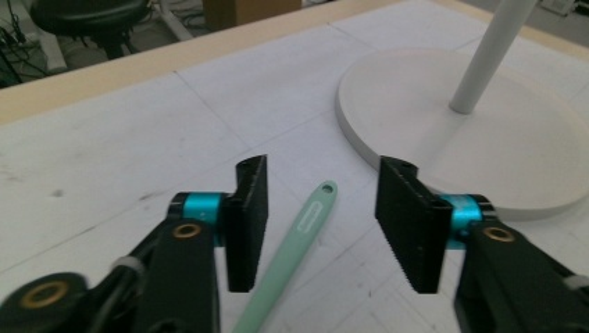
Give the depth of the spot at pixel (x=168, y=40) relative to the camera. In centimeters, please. approximately 157.1 cm
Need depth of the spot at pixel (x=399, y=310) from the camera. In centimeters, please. approximately 15.4 cm
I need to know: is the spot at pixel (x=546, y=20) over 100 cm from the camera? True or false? true
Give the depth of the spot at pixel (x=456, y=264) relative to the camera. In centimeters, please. approximately 17.2 cm
